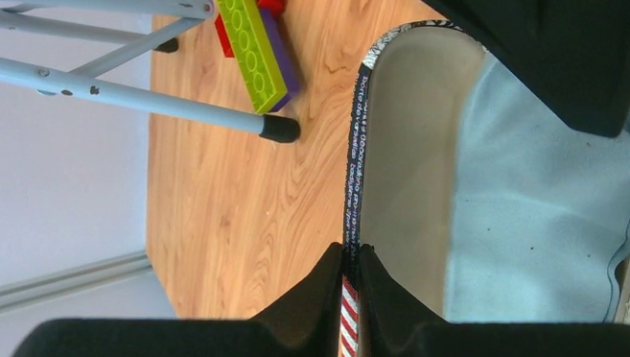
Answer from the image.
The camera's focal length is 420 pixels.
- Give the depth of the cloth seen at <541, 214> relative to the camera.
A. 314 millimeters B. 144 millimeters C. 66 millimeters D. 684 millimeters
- B
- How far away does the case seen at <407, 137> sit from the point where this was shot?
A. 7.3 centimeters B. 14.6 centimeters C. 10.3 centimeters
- B
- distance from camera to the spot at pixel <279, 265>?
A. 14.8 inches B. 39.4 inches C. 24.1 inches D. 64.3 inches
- A
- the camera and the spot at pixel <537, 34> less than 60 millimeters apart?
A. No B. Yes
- A
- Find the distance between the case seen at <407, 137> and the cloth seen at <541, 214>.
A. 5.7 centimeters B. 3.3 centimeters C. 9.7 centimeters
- A
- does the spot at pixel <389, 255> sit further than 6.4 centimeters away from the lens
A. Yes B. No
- A
